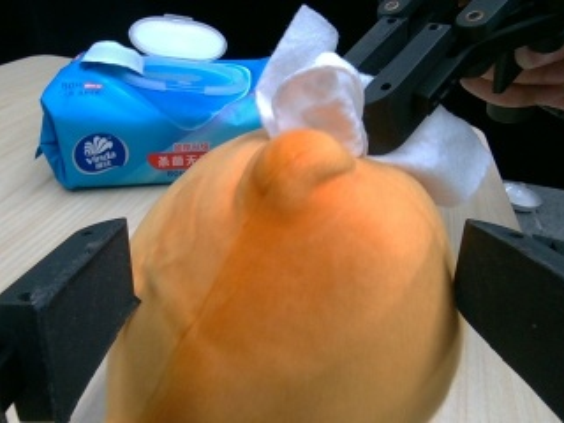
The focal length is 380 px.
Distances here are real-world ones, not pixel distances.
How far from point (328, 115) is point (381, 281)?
0.167 ft

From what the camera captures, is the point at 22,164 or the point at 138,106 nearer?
the point at 138,106

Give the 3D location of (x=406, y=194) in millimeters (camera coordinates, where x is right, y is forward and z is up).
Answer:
(34, 106, 5)

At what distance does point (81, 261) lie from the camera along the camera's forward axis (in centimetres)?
6.8

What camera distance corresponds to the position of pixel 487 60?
13.1 centimetres

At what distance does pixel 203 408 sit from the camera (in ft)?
0.25

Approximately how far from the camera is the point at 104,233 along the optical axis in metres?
0.08

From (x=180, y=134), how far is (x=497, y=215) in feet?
0.80

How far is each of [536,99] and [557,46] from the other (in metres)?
0.08

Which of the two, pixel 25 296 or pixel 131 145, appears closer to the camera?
pixel 25 296

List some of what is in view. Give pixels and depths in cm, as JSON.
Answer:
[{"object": "orange plush toy", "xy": [282, 298], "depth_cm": 7.9}]

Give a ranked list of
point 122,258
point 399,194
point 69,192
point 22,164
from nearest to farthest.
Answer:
point 122,258 < point 399,194 < point 69,192 < point 22,164

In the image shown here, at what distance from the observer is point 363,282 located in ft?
0.26

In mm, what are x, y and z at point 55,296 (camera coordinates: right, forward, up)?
(-36, 59, -14)

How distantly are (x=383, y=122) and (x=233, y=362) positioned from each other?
0.08 metres

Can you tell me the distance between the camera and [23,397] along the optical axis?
0.193 feet

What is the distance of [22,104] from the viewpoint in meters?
0.38

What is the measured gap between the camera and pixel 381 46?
5.07 inches
